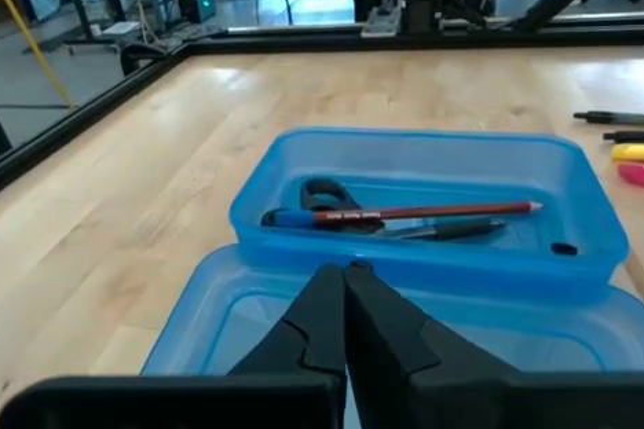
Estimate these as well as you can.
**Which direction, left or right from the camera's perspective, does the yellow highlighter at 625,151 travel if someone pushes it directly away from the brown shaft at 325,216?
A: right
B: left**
A: right

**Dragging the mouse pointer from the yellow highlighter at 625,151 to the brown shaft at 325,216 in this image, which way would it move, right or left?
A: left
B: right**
A: left

